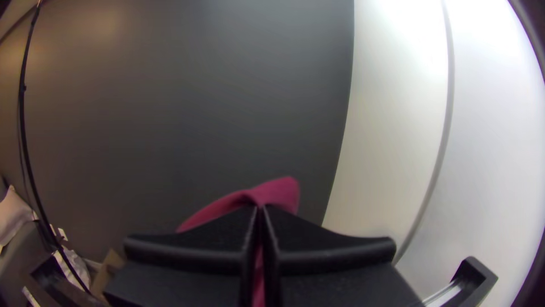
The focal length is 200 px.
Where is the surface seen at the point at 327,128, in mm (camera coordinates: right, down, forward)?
(331, -137, 900)

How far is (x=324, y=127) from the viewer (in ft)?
2.932

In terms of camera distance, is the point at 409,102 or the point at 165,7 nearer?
the point at 409,102

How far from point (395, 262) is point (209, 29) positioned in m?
1.147

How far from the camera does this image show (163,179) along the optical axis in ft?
2.591

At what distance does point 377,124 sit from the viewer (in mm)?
692

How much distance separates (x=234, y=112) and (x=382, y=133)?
1.995ft

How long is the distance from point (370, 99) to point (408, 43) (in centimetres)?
31.5

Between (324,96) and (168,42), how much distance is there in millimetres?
729

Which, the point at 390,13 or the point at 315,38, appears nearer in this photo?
the point at 390,13

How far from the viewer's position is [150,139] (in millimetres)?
731

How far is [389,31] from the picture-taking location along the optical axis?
54.6 centimetres

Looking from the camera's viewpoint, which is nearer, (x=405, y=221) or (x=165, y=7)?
(x=405, y=221)

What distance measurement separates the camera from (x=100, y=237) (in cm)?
78.1

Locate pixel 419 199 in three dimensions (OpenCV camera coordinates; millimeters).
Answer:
(515, 135, 461)

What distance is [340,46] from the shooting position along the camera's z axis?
0.786 meters

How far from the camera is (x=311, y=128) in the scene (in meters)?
0.880

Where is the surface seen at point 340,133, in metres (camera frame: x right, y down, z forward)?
(0.415, -0.121, 0.925)

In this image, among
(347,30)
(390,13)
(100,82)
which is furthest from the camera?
(347,30)

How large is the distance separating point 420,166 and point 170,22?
1068mm

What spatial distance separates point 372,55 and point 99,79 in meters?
1.215

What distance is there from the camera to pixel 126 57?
60.4 cm

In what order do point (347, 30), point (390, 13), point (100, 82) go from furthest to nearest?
point (347, 30) > point (100, 82) > point (390, 13)
